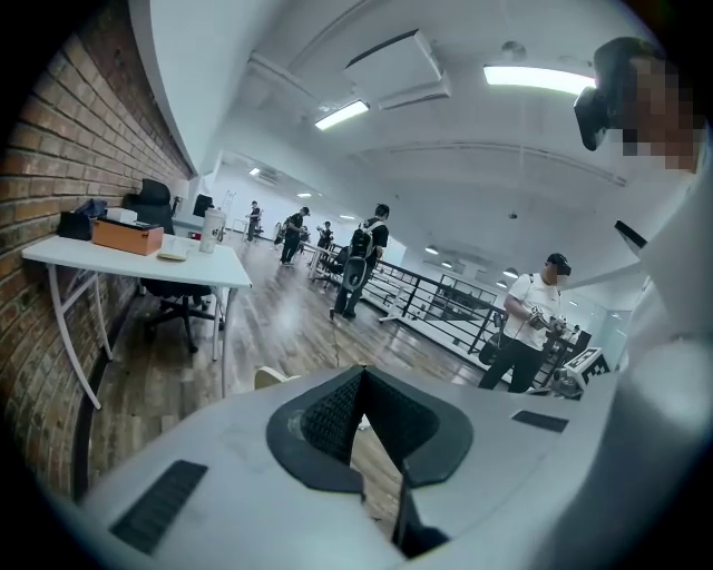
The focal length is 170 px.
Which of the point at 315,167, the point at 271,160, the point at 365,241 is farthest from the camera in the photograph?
the point at 315,167

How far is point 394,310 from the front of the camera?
3.179 metres

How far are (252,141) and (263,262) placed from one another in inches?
103.37

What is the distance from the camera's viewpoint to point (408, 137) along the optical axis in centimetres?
245.6

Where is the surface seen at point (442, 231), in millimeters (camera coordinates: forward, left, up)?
(4672, -2483, 1642)

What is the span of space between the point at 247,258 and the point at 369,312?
2.978 m

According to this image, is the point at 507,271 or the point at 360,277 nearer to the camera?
the point at 360,277

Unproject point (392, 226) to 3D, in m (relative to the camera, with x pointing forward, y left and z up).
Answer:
(4.639, -0.924, 1.686)

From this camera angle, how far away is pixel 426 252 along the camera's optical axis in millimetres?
4717

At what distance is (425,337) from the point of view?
2.880 m

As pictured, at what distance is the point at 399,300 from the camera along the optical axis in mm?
3181

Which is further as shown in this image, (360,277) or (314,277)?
(314,277)

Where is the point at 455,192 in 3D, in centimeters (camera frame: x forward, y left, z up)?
(354.9, -233.9, 231.4)

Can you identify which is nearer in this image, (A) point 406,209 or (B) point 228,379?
(B) point 228,379

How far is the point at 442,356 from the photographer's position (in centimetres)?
233.3

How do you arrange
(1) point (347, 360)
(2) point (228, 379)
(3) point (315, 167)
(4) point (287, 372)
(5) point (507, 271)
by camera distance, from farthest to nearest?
(5) point (507, 271) → (3) point (315, 167) → (1) point (347, 360) → (4) point (287, 372) → (2) point (228, 379)

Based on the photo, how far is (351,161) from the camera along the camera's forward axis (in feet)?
12.489

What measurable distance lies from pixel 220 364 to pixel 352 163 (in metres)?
4.810

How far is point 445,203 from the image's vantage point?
13.156ft

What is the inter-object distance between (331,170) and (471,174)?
124.53 inches

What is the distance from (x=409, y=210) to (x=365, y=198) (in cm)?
132.1

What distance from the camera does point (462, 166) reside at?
2604 millimetres

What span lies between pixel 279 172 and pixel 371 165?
2.222 metres
